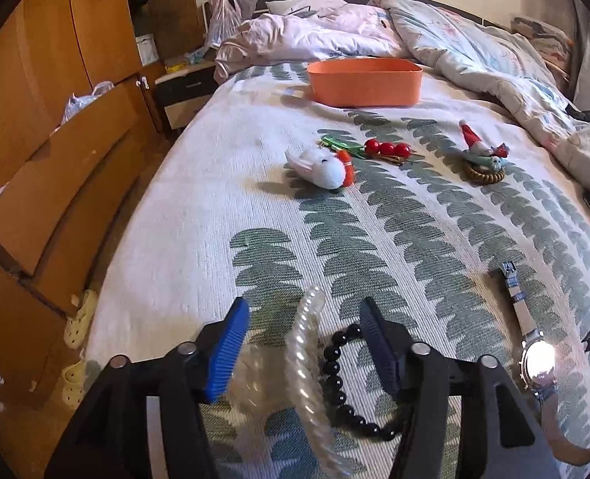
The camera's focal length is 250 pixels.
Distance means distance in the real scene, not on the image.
(1) The spot at pixel (318, 44) to the spot at pixel (255, 71), how far? Round it.
Solution: 23 cm
(2) Let me know the depth of the spot at pixel (396, 290). Round it.
Solution: 15 cm
(3) From this vantage point, how far off is the spot at pixel (268, 218)? Round it.
Solution: 20 cm
(4) Camera distance of the spot at pixel (353, 304)? Round it.
Solution: 15 cm
